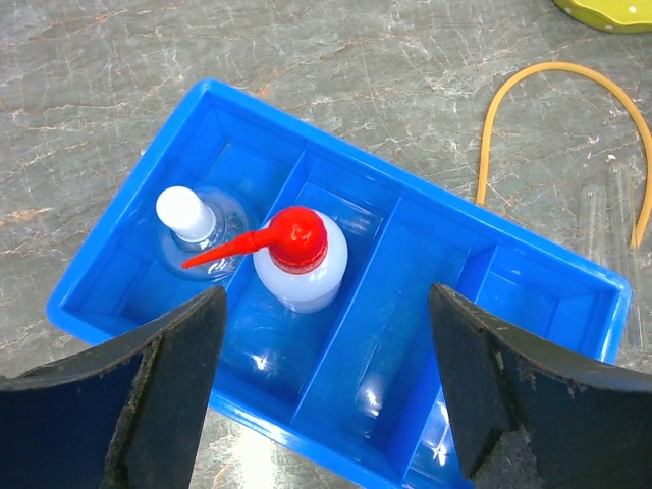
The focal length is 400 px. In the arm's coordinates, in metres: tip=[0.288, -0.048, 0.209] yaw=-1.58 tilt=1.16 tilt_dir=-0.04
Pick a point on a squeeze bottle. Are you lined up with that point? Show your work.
Squeeze bottle: pixel (301, 270)
Where the gripper would land if it went straight down: (318, 331)
Offset right in the picture ≈ -0.012 m
Offset up in the picture ≈ 0.024 m
Picture right, in the arm's axes = (cos(yaw), sin(yaw)) = (cos(-1.58), sin(-1.58)) = (-0.009, -1.000)
Picture up, in the arm's axes = (-sin(yaw), cos(yaw)) = (1.000, -0.009)
Move = offset right × picture right + offset up × picture up = -0.012 × (-0.009, -1.000) + 0.024 × (1.000, -0.009) = (0.024, 0.012) m
Goal = tip + move = (0.288, -0.048) + (0.024, 0.012) = (0.312, -0.036) m
Distance to move = √(0.024² + 0.012²) = 0.027 m
Lined up (within 0.02 m)? 0.027 ≥ 0.02, so no
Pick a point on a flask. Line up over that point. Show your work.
Flask: pixel (199, 224)
Where the gripper would land if it went straight down: (318, 331)
Offset right in the picture ≈ -0.080 m
Offset up in the picture ≈ 0.062 m
Picture right, in the arm's axes = (cos(yaw), sin(yaw)) = (cos(-1.58), sin(-1.58)) = (-0.009, -1.000)
Picture up, in the arm's axes = (-sin(yaw), cos(yaw)) = (1.000, -0.009)
Move = offset right × picture right + offset up × picture up = -0.080 × (-0.009, -1.000) + 0.062 × (1.000, -0.009) = (0.063, 0.079) m
Goal = tip + move = (0.288, -0.048) + (0.063, 0.079) = (0.351, 0.031) m
Distance to move = √(0.063² + 0.079²) = 0.101 m
Lined up to begin with (within 0.02 m)? 0.101 ≥ 0.02, so no
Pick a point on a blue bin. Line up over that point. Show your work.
Blue bin: pixel (122, 255)
Where the gripper would land if it went straight down: (318, 331)
Offset right in the picture ≈ -0.143 m
Offset up in the picture ≈ 0.051 m
Picture right, in the arm's axes = (cos(yaw), sin(yaw)) = (cos(-1.58), sin(-1.58)) = (-0.009, -1.000)
Picture up, in the arm's axes = (-sin(yaw), cos(yaw)) = (1.000, -0.009)
Move = offset right × picture right + offset up × picture up = -0.143 × (-0.009, -1.000) + 0.051 × (1.000, -0.009) = (0.052, 0.143) m
Goal = tip + move = (0.288, -0.048) + (0.052, 0.143) = (0.340, 0.095) m
Distance to move = √(0.052² + 0.143²) = 0.152 m
Lined up to begin with (within 0.02 m)? 0.152 ≥ 0.02, so no
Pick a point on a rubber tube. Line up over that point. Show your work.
Rubber tube: pixel (489, 122)
Where the gripper would land if it went straight down: (318, 331)
Offset right in the picture ≈ 0.168 m
Offset up in the picture ≈ 0.200 m
Picture right, in the arm's axes = (cos(yaw), sin(yaw)) = (cos(-1.58), sin(-1.58)) = (-0.009, -1.000)
Picture up, in the arm's axes = (-sin(yaw), cos(yaw)) = (1.000, -0.009)
Move = offset right × picture right + offset up × picture up = 0.168 × (-0.009, -1.000) + 0.200 × (1.000, -0.009) = (0.198, -0.170) m
Goal = tip + move = (0.288, -0.048) + (0.198, -0.170) = (0.486, -0.218) m
Distance to move = √(0.198² + (-0.170)²) = 0.261 m
Lined up to begin with (within 0.02 m)? 0.261 ≥ 0.02, so no
